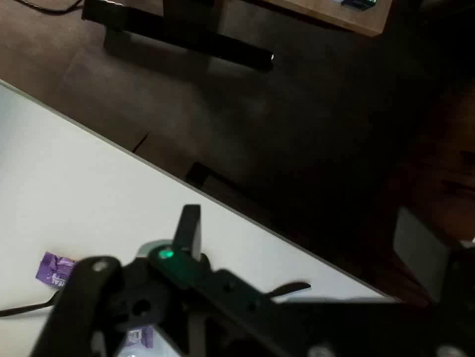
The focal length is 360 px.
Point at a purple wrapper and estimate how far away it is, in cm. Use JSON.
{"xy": [55, 266], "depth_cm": 50.5}
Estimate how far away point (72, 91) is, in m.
1.307
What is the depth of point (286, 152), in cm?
148.3
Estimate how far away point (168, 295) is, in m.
0.108
